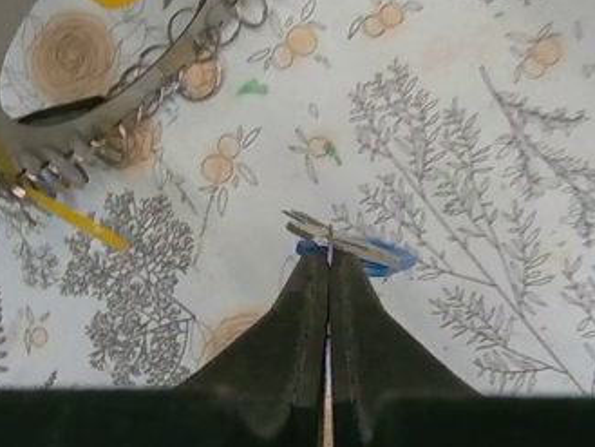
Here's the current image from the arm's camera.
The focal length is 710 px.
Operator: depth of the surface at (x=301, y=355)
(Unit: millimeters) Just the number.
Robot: 91
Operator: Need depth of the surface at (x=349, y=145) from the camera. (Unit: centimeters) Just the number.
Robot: 27.4
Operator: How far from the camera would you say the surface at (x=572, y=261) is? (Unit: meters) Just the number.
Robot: 0.256
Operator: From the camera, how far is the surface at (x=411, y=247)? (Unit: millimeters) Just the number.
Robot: 269
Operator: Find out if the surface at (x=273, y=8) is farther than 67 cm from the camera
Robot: no
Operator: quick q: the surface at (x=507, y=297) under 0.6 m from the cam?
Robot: yes
